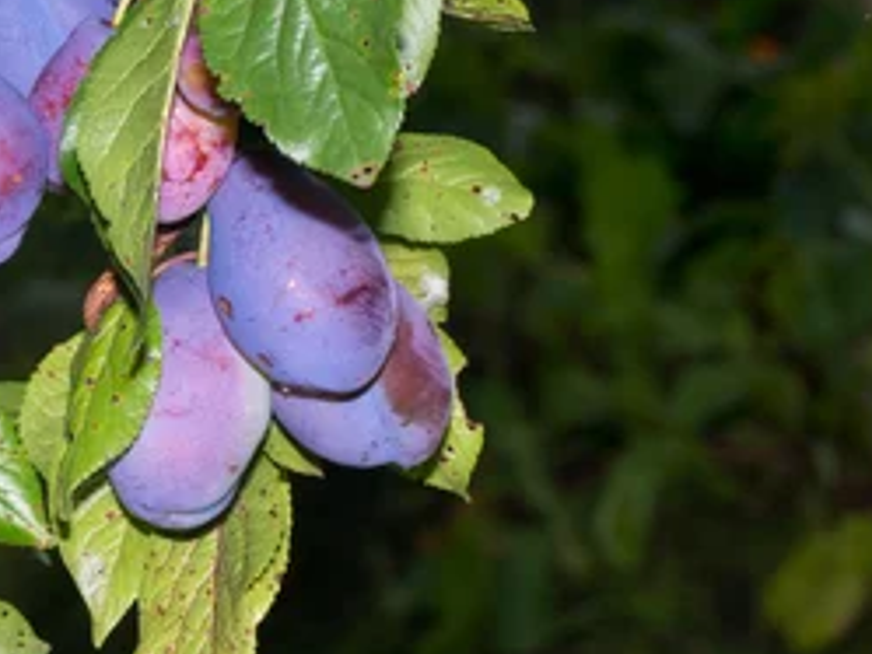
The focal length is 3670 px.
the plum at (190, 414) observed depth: 60.9 cm
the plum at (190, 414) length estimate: 4.3 cm
